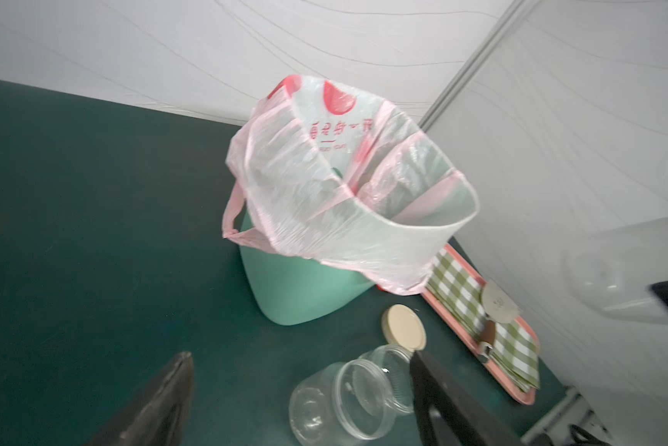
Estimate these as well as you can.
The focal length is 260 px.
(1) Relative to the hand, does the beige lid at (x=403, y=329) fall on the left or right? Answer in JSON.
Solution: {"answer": "right"}
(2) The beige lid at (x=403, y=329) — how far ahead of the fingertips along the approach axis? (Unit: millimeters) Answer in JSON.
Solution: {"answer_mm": 266}
